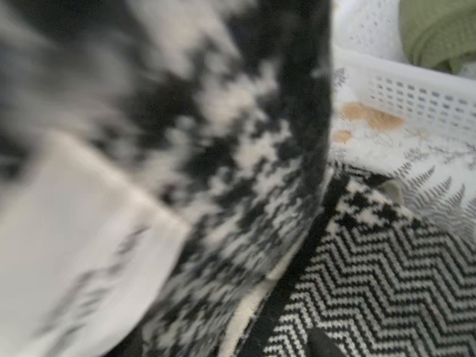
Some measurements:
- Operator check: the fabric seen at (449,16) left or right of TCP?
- With respect to the fingers, the fabric seen at (449,16) is located on the right.
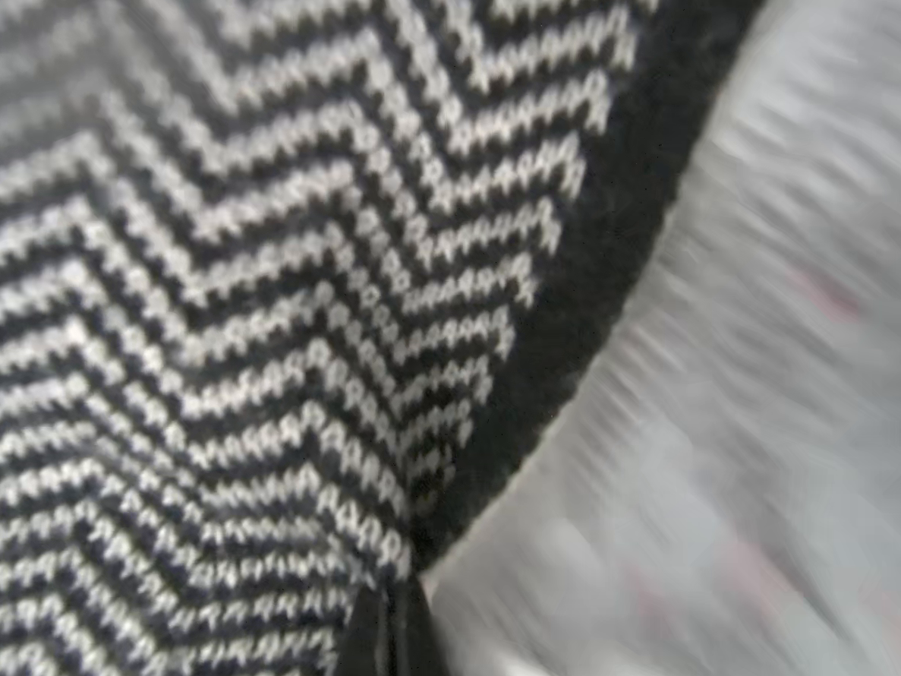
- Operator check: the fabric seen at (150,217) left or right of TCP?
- With respect to the fingers, the fabric seen at (150,217) is located on the left.
